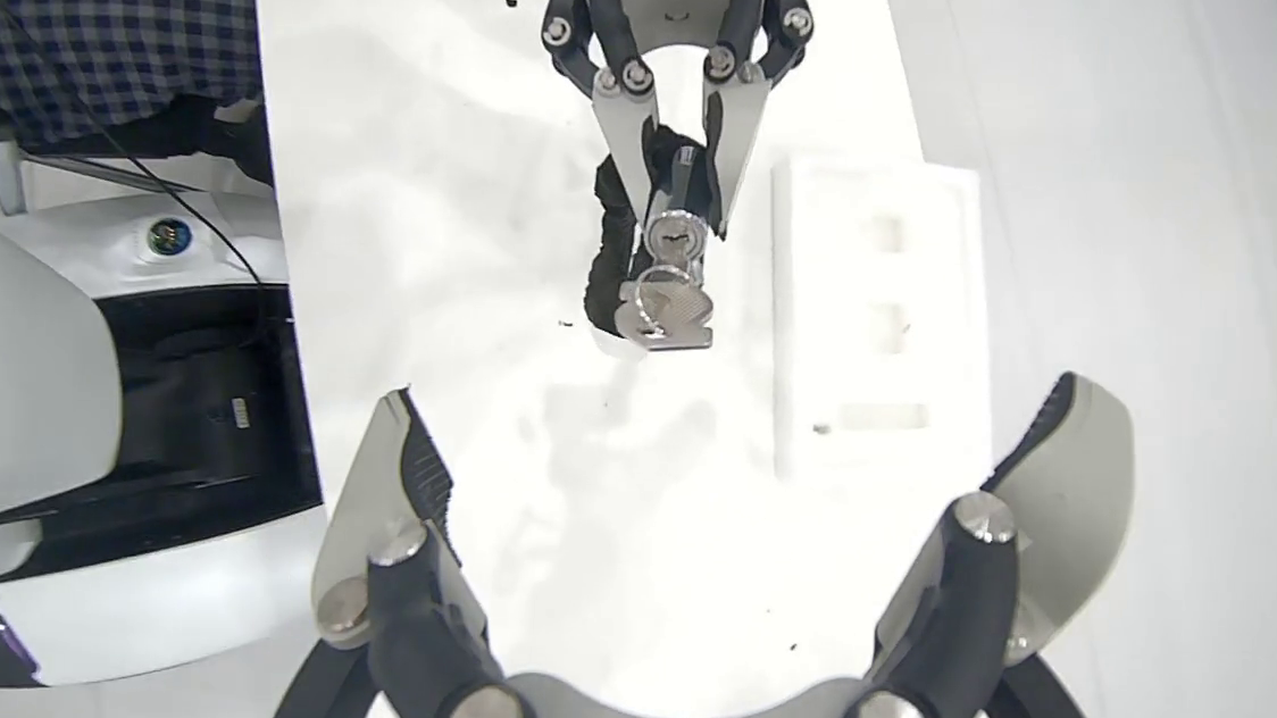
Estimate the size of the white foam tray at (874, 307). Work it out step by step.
True size ≈ 29.6 cm
Edges: (881, 161), (881, 477)
Size in the image = 477 − 161 = 316 px
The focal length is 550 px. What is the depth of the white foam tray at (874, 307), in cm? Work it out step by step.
Depth = focal length × true size ÷ size in the image = 550 × 29.6 ÷ 316 = 51.5 cm
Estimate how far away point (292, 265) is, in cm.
42.7
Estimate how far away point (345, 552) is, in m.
0.088
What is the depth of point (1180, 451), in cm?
137.8
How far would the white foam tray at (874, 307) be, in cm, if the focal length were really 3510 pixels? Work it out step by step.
Depth = focal length × true size ÷ size in the image = 3510 × 29.6 ÷ 316 = 328.8 cm
